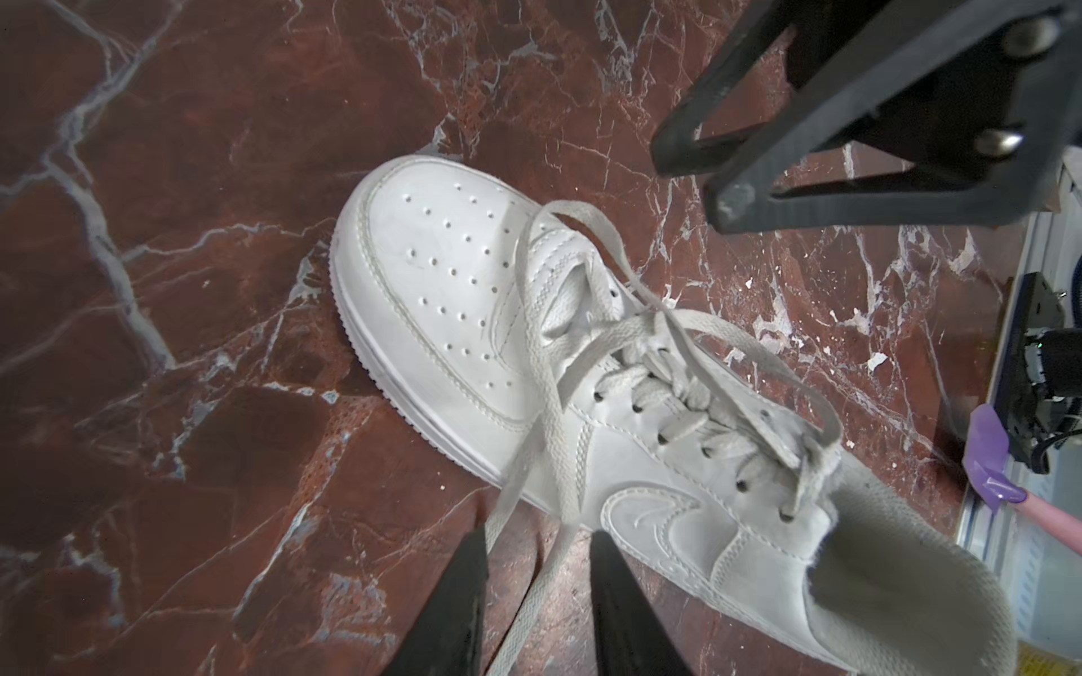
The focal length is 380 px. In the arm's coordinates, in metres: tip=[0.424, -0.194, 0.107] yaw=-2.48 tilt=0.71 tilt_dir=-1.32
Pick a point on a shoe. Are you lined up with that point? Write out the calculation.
Shoe: pixel (550, 376)
Spot straight below the gripper: (471, 485)
Error right in the picture ~ 0.016 m
Error up in the picture ~ 0.045 m
Picture right, in the arm's axes = (cos(yaw), sin(yaw)) = (cos(-2.48), sin(-2.48)) = (-0.789, -0.614)
Picture up, in the arm's axes = (-sin(yaw), cos(yaw)) = (0.614, -0.789)
Move = error right * picture right + error up * picture up = 0.016 * (-0.789, -0.614) + 0.045 * (0.614, -0.789) = (0.015, -0.045) m
Target = tip + move = (0.424, -0.194) + (0.015, -0.045) = (0.439, -0.239) m
Length of the move = sqrt(0.015**2 + (-0.045)**2) = 0.047 m
Lined up (within 0.02 m)? 0.047 >= 0.02, so no
